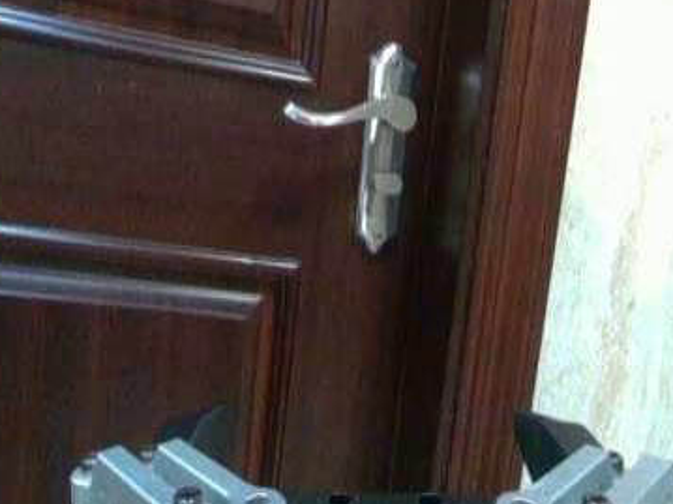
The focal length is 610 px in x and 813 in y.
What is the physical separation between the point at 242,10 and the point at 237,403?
271 millimetres

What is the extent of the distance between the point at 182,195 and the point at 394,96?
0.648 feet

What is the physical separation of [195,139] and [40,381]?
0.696 ft

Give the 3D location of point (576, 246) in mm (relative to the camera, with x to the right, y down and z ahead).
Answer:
(204, -4, 515)

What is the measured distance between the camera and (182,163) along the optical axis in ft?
1.765

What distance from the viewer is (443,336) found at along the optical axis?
1.719 feet

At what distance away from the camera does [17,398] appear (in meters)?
0.544

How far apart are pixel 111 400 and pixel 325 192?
241 mm

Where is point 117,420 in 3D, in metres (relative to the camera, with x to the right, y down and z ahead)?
(-0.200, 0.115, 0.564)

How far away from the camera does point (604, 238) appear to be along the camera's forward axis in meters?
0.519

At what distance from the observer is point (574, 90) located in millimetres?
472

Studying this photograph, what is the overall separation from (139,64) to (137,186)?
7.9 centimetres

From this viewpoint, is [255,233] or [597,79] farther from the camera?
[255,233]

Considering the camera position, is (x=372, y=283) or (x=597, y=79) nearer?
(x=597, y=79)

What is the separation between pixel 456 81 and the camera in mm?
528

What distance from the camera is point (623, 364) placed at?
0.541 meters

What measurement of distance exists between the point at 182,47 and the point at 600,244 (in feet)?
1.245

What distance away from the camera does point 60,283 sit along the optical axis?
0.534 m

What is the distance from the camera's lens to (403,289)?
0.585 m

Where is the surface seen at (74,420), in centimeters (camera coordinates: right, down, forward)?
(-23.6, 11.4, 55.7)
